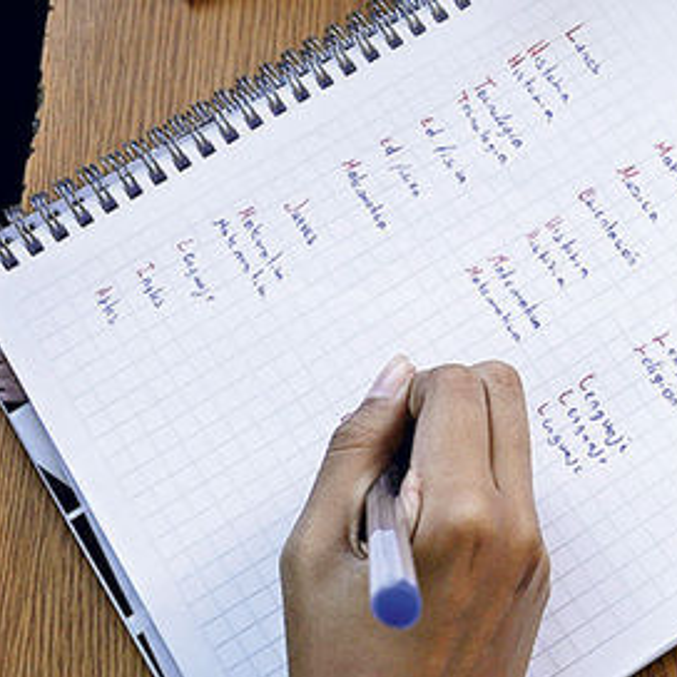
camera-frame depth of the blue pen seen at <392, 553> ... 42.0 centimetres
